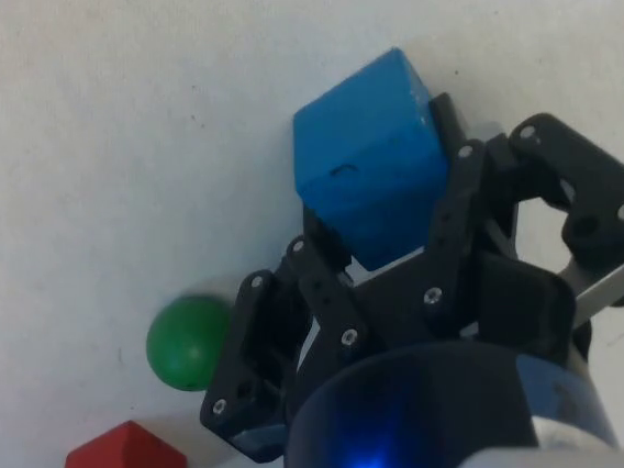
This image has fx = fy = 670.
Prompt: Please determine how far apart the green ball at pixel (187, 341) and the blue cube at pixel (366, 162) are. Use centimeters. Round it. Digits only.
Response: 12

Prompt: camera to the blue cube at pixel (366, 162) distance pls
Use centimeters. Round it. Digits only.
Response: 22

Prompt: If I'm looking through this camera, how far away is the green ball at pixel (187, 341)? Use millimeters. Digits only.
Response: 290

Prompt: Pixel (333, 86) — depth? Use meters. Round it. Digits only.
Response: 0.26

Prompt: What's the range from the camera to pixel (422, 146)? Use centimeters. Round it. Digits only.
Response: 22

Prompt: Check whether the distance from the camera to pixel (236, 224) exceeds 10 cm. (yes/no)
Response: Yes.

